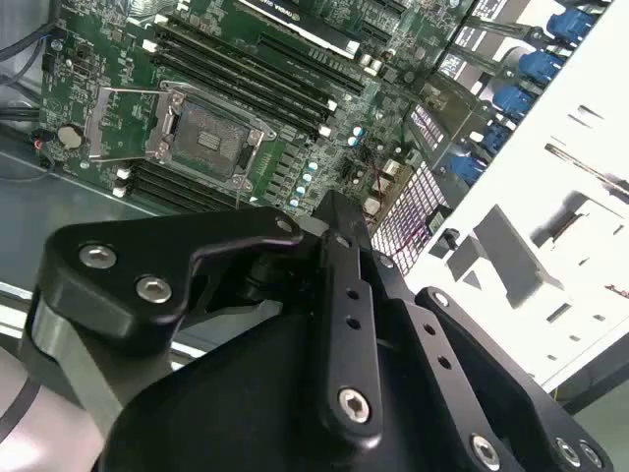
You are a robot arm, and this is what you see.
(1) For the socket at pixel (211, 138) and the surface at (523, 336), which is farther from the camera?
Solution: It would be the surface at (523, 336).
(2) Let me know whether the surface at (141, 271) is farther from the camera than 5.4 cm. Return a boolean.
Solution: true
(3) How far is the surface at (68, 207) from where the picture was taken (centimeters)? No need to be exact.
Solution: About 34 cm.
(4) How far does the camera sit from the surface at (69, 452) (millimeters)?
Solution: It's 384 mm away.
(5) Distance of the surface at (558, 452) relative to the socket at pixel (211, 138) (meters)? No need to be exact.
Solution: The distance is about 0.33 m.
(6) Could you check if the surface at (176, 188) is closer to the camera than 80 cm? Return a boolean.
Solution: true
